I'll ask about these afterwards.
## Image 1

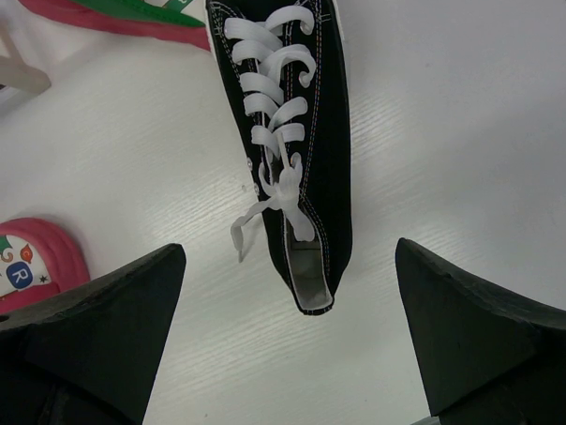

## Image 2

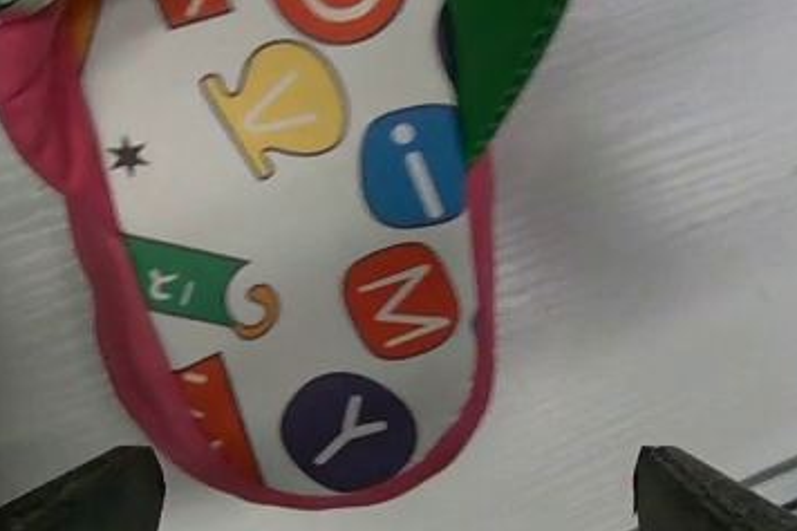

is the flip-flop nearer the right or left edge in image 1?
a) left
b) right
a) left
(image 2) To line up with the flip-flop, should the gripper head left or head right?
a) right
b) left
b) left
